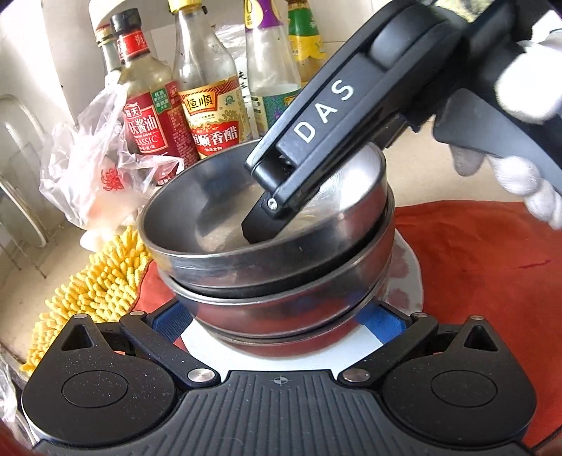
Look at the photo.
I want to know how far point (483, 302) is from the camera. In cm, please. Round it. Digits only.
16
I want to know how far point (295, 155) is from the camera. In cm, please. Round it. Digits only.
7
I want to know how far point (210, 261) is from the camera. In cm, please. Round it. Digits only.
7
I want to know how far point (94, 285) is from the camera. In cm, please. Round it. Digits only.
22
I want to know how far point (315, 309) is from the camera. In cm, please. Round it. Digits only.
9
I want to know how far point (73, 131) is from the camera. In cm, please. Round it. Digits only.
21
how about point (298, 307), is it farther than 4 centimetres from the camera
yes
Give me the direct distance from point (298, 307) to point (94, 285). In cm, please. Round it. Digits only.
24
